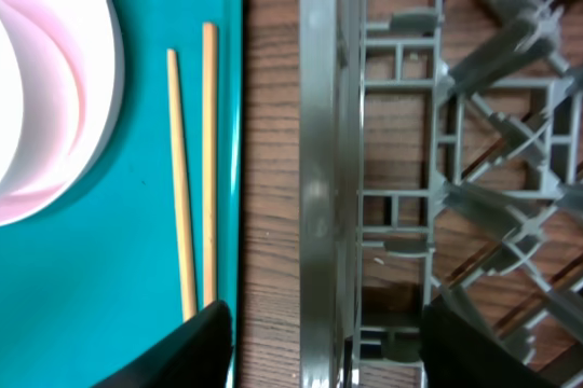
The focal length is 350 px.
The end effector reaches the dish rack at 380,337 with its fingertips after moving 0.03 meters right, 0.07 meters down and 0.06 meters forward.
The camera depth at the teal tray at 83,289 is 0.21 meters.
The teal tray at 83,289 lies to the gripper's left.
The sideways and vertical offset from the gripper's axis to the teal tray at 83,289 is 0.15 meters left and 0.07 meters down.
